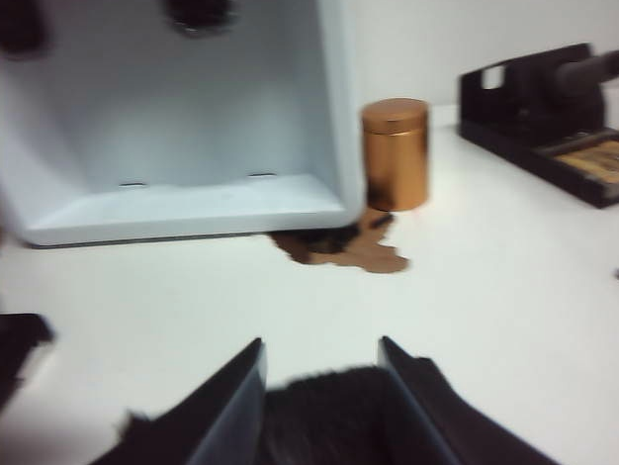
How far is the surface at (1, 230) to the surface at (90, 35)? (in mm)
Around 194 mm.

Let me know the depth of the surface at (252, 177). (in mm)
Around 330 mm.

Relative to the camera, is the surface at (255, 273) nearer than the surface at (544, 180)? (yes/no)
Yes.

